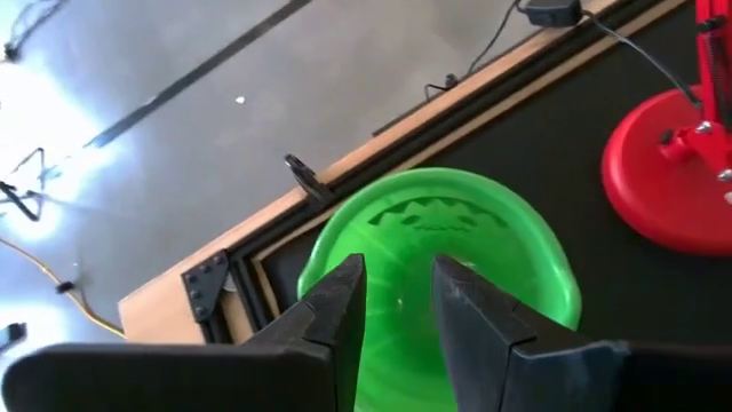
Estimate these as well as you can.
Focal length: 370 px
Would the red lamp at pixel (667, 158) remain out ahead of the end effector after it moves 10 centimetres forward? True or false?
true
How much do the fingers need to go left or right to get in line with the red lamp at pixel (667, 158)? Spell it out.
twenty-four centimetres to the right
